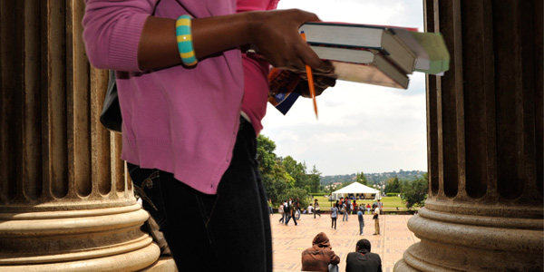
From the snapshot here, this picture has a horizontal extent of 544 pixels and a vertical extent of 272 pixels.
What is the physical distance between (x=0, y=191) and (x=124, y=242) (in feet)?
3.43

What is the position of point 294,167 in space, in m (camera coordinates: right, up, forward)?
(3.82, -5.37, 79.69)

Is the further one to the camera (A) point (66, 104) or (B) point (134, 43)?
(A) point (66, 104)

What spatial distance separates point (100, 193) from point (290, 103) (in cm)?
270

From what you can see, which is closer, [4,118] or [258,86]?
[258,86]

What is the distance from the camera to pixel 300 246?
1894 cm

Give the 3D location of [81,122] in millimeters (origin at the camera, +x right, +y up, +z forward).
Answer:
(-1474, 102, 3582)

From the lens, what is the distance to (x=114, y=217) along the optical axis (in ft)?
11.2

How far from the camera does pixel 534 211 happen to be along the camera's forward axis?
260 centimetres

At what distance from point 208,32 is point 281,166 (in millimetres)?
64797

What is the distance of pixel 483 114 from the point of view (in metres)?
2.86

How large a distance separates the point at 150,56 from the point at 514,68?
8.17 feet

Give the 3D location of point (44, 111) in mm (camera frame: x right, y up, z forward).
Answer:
(-1713, 181, 3498)

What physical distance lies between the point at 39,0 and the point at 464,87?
10.5 ft

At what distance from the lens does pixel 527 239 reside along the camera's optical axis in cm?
249

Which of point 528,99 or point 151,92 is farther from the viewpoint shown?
point 528,99

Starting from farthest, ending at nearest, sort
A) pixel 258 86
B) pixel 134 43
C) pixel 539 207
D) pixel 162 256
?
pixel 162 256 → pixel 539 207 → pixel 258 86 → pixel 134 43

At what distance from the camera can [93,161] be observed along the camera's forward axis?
11.9ft

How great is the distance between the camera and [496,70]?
9.18 ft

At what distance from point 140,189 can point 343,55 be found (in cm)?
50

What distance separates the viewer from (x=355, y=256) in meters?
6.52

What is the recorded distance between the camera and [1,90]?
3.54m

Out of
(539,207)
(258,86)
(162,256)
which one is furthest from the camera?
(162,256)
